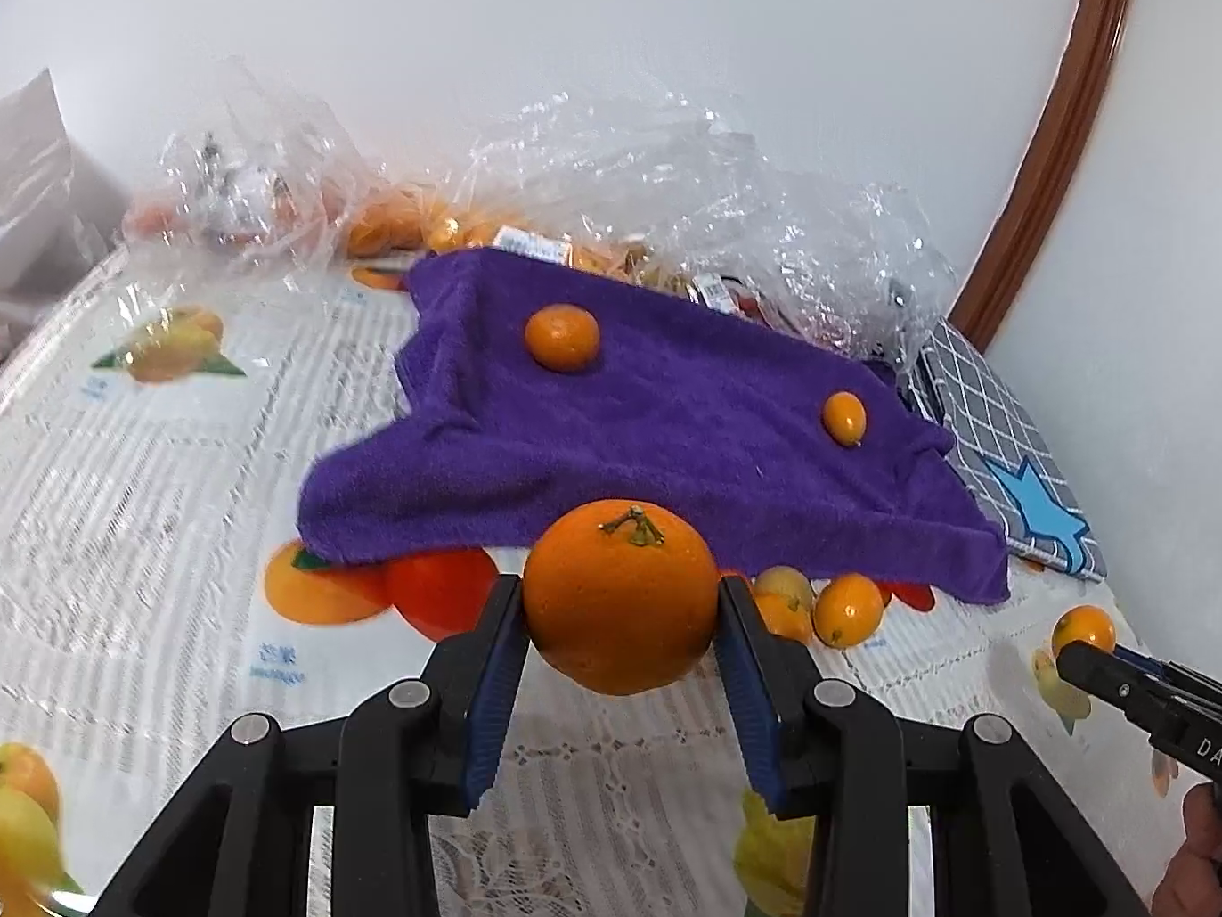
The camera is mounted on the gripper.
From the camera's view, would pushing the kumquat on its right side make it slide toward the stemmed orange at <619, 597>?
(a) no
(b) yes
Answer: (b) yes
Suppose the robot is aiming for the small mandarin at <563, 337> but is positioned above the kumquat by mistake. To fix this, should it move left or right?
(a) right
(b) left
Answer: (b) left
